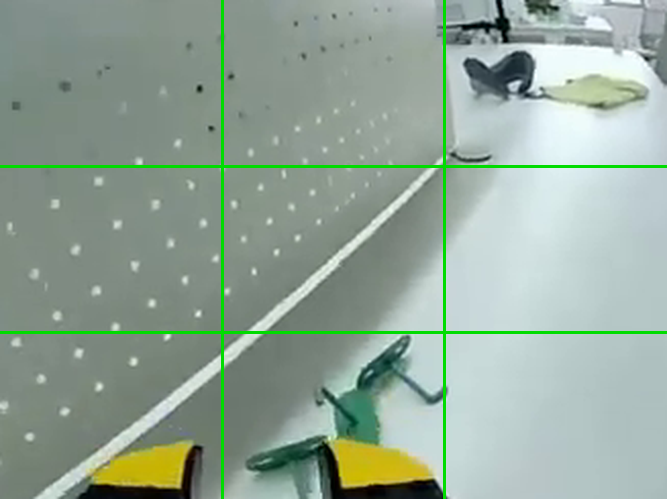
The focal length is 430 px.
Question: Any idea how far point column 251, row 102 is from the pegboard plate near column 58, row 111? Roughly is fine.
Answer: Around 129mm.

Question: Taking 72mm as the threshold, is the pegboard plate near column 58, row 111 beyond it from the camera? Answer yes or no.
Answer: Yes.

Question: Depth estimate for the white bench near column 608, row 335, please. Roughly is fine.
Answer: Estimated at 244mm.

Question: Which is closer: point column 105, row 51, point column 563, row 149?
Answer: Looks like point column 105, row 51.

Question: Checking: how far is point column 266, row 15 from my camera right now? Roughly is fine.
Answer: 260mm or so.

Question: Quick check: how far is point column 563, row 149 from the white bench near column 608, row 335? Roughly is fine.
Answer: Roughly 366mm in a straight line.

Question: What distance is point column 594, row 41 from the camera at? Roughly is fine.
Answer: 2386mm, roughly.

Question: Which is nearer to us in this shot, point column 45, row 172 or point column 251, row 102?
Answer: Point column 45, row 172 is closer.

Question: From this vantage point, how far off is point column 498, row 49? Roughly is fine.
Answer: Depth: 1522mm.

